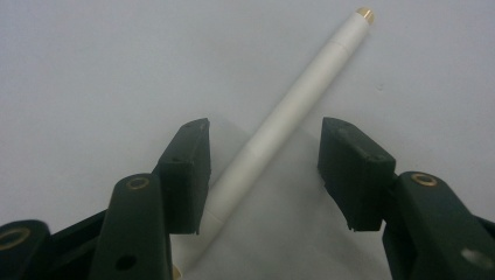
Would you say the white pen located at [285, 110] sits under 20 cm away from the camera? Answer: yes
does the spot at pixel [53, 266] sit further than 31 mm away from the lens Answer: yes
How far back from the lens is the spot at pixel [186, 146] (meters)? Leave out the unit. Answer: 0.076
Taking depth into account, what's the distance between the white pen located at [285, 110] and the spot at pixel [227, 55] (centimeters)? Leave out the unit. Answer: 4.3
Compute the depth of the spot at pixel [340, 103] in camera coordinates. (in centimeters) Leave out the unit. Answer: 11.6
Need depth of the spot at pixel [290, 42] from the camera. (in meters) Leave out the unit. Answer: 0.127
